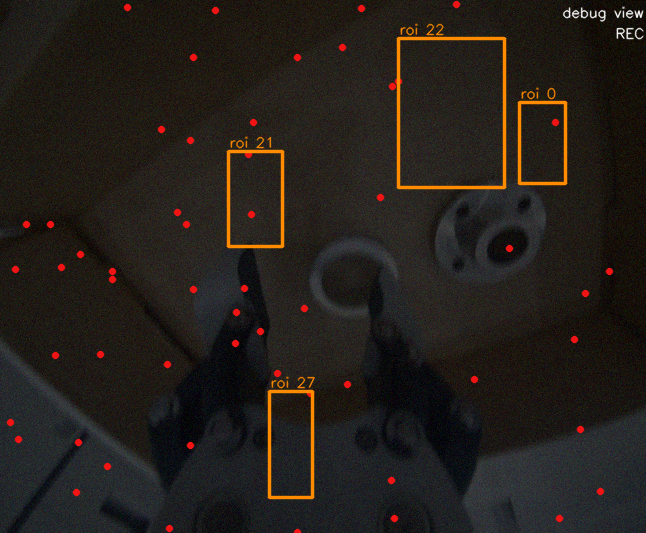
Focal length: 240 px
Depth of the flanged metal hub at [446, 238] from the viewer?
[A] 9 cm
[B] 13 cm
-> B
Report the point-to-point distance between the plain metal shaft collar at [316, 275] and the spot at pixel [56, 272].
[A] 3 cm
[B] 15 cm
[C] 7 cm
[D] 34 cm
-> B
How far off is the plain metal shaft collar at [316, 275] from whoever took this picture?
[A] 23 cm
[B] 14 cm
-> B
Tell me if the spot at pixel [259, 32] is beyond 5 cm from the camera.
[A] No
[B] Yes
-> B
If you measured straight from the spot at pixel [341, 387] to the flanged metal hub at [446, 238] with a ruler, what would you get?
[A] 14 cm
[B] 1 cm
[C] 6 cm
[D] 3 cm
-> A
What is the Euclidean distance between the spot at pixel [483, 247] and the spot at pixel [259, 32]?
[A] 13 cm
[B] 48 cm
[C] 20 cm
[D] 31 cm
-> A
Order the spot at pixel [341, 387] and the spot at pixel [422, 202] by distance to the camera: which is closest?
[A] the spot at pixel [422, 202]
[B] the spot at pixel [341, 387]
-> A
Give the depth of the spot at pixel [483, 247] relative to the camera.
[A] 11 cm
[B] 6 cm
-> A
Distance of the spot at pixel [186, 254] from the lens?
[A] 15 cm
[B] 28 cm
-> A
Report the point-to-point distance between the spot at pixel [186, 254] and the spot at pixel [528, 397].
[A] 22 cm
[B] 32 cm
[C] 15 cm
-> A
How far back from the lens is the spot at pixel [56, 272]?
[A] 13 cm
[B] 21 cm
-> A
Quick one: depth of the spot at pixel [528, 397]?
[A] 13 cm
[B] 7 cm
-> A
